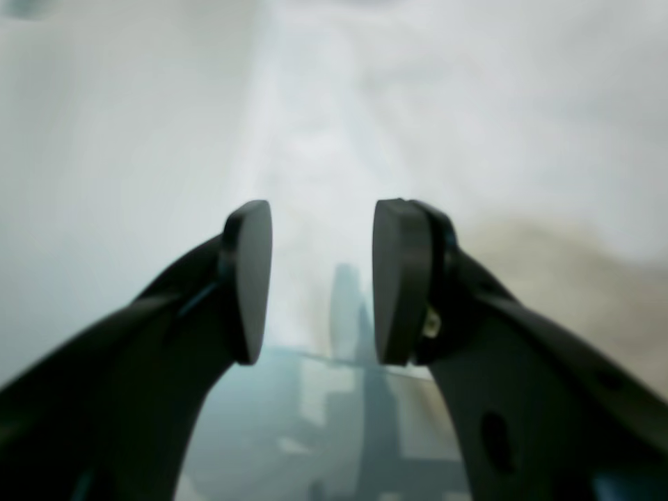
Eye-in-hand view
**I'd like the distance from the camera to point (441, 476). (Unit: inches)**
6 inches

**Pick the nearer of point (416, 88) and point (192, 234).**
point (416, 88)

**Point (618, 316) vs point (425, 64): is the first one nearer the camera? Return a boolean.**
true

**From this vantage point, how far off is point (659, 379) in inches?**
6 inches

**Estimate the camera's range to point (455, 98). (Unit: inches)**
7 inches

